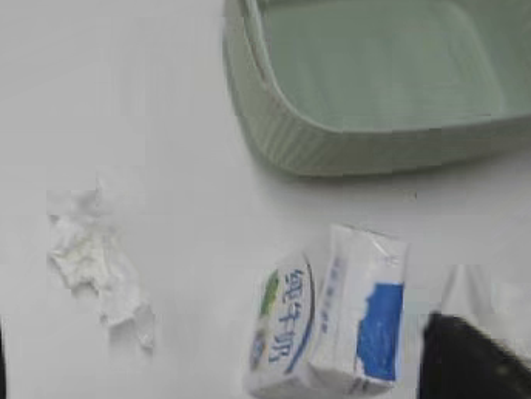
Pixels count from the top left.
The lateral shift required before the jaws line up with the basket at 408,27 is 13.8 cm to the right.
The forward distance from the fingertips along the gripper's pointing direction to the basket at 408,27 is 41.8 cm.
